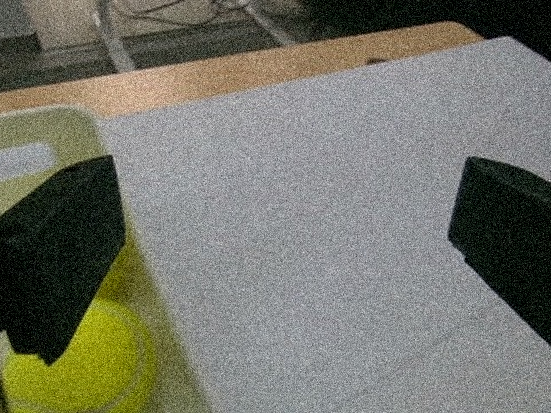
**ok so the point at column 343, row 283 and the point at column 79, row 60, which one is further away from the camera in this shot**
point at column 79, row 60

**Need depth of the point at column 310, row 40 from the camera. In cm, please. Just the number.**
196.8

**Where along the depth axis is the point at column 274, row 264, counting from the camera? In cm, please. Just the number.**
27.5

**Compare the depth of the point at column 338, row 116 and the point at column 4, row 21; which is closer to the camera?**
point at column 338, row 116

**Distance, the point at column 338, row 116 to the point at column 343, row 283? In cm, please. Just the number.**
20.2

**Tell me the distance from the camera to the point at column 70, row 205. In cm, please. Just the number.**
7.1

